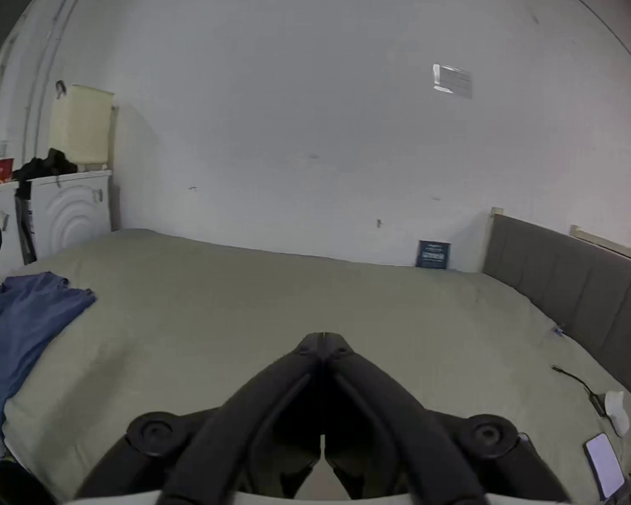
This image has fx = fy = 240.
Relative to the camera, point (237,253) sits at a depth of 104.3 cm.
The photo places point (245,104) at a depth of 99.9 cm.
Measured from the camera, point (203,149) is 108.5 cm away.
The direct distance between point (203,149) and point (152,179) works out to 39.3 cm.
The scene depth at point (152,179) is 115.7 cm.
